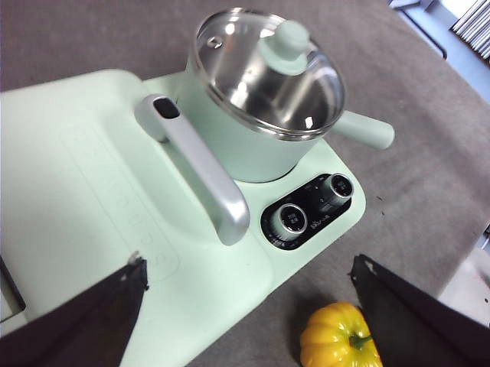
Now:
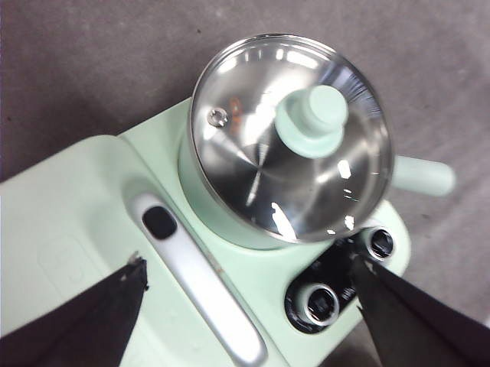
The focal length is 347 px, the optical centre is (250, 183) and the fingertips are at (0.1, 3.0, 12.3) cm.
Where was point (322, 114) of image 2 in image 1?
[293, 33]
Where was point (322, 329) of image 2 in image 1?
[294, 247]
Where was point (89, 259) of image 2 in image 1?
[102, 143]
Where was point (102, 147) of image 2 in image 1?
[119, 76]
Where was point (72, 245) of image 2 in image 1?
[88, 132]
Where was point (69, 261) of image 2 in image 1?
[85, 141]
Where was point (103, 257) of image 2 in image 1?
[114, 143]
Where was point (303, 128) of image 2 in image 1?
[279, 51]
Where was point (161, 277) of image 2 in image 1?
[159, 167]
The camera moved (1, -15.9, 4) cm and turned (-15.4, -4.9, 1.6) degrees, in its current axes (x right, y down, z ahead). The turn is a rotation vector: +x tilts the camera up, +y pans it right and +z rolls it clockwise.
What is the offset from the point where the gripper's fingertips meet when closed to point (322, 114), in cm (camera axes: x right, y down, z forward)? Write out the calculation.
Same point in image 1: (293, 33)
Lens distortion: small
Without the rotation = (293, 33) rotated by (15.4, 4.9, -1.6) degrees = (328, -102)
Shift in y = -102 − 114 = -216 px
Pixels from centre = -102 − 183 = -285 px
Depth = (focal length × move down − pixels from centre × move ahead) ÷ shift = (347 × (-15.9) − (-285) × 4) ÷ (-216) = (-5517.3 − (-1140)) ÷ (-216) = -4377.3 ÷ (-216) = 20.3 cm
Right of the camera = (x − centre x) × depth ÷ focal length = (322 − 250) × 20.3 ÷ 347 = 4.2 cm
Down from the camera = (y − centre y) × depth ÷ focal length = (114 − 183) × 20.3 ÷ 347 = -4.0 cm
From the fingertips = (right, down, depth) − fingertips = (4.2, -4.0, 20.3) − (0.1, 3.0, 12.3) = (4.1, -7.0, 8.0) cm
Between the fingers? no
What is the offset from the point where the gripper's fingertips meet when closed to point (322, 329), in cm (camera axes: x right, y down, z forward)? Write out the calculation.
Same point in image 1: (294, 247)
Lens distortion: small
Without the rotation = (294, 247) rotated by (15.4, 4.9, -1.6) degrees = (324, 151)
Shift in y = 151 − 329 = -178 px
Pixels from centre = 151 − 183 = -32 px
Depth = (focal length × move down − pixels from centre × move ahead) ÷ shift = (347 × (-15.9) − (-32) × 4) ÷ (-178) = (-5517.3 − (-128)) ÷ (-178) = -5389.3 ÷ (-178) = 30.3 cm
Right of the camera = (x − centre x) × depth ÷ focal length = (322 − 250) × 30.3 ÷ 347 = 6.3 cm
Down from the camera = (y − centre y) × depth ÷ focal length = (329 − 183) × 30.3 ÷ 347 = 12.7 cm
From the fingertips = (right, down, depth) − fingertips = (6.3, 12.7, 30.3) − (0.1, 3.0, 12.3) = (6.2, 9.7, 18.0) cm
Between the fingers? no
